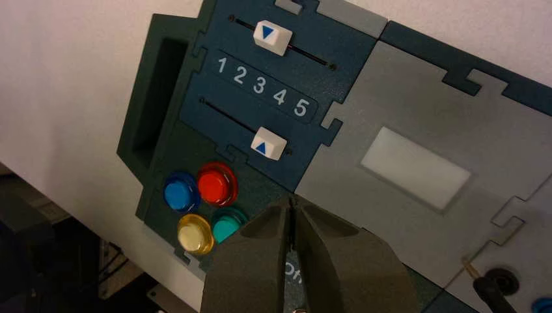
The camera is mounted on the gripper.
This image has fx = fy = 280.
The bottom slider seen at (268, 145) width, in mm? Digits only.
20
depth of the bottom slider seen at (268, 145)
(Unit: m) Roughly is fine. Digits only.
0.16
